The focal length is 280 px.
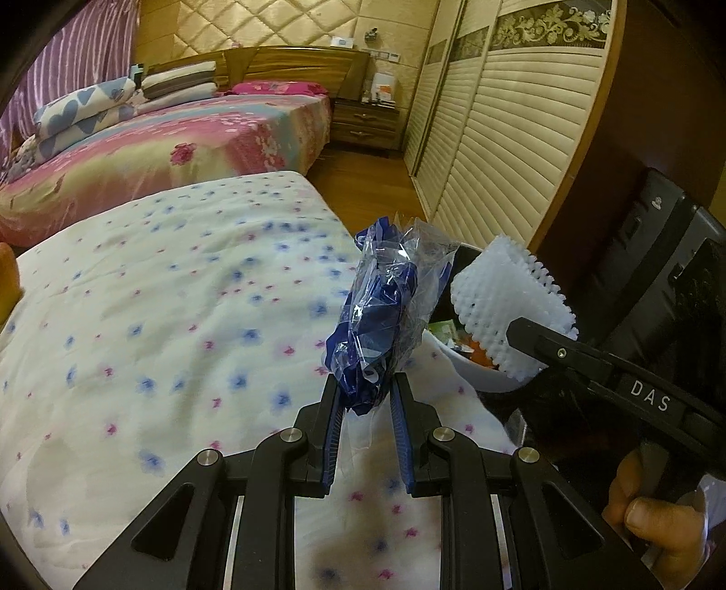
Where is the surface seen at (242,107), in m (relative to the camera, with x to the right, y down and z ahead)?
(-0.454, -0.742, 0.752)

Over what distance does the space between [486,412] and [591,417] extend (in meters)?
0.581

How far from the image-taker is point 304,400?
0.167 meters

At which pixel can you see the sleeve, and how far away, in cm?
[508,308], 14.9 cm

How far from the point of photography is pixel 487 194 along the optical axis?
2.692 ft

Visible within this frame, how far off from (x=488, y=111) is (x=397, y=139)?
1.456m

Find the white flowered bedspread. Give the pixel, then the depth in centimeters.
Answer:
[159, 327], 17.2 centimeters

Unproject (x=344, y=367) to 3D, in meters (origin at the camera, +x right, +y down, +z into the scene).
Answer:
(-0.009, 0.020, 0.106)

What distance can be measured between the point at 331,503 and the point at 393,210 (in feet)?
4.803

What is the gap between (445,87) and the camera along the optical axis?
4.087 ft

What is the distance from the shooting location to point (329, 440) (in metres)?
0.079

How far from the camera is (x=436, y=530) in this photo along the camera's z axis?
121mm

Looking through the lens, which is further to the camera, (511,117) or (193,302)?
(511,117)

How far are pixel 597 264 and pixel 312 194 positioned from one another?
633mm

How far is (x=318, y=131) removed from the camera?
132.8cm

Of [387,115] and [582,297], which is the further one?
[387,115]

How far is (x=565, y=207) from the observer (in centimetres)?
47.7

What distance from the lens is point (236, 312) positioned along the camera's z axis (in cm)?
19.7

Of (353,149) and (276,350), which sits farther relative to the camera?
(353,149)
